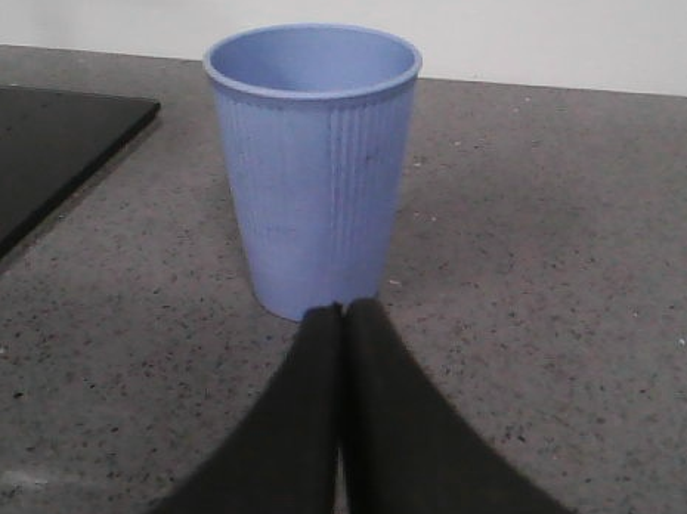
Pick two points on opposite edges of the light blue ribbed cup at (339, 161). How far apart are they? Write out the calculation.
Actual span ≈ 6.6 cm
Edge pixels: (231, 184), (403, 148)
Span in pixels = √((403 − 231)² + (184 − 148)²) = 176 px
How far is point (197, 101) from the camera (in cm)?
51.2
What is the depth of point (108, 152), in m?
0.429
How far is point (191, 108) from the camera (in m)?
0.499
